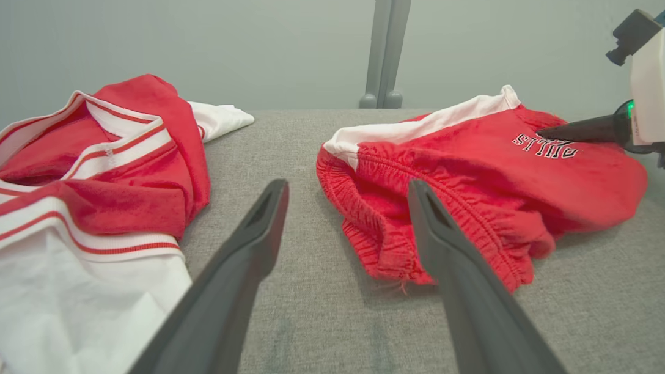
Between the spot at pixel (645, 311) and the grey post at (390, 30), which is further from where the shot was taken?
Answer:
That would be the grey post at (390, 30).
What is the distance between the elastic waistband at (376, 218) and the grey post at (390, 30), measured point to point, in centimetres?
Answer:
Roughly 54.9 cm in a straight line.
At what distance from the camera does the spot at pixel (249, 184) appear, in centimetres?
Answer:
I'd estimate 23.9 cm.
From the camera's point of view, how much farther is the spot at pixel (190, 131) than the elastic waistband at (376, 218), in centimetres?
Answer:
6.9 cm, approximately.
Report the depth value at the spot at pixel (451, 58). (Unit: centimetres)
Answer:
About 64.3 cm from the camera.
